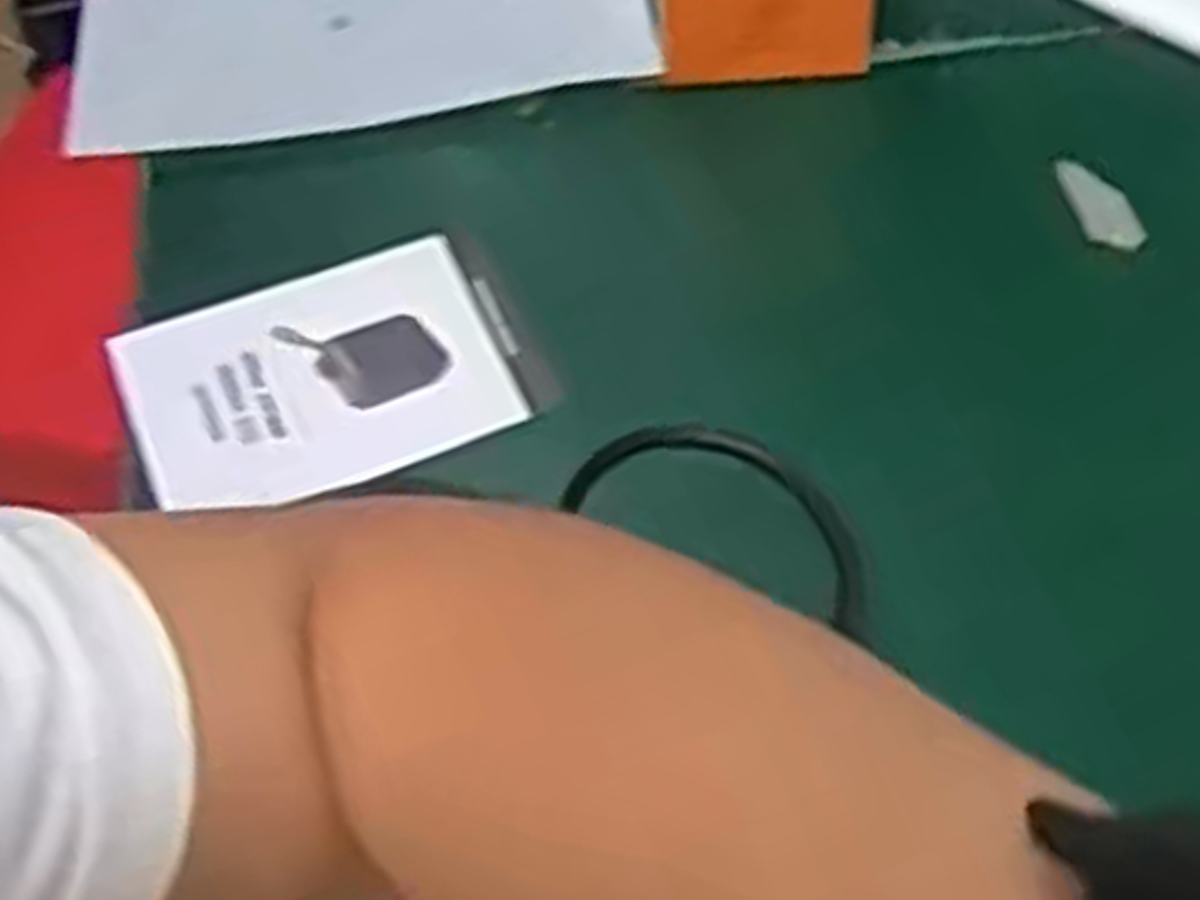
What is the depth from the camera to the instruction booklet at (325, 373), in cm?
45.1
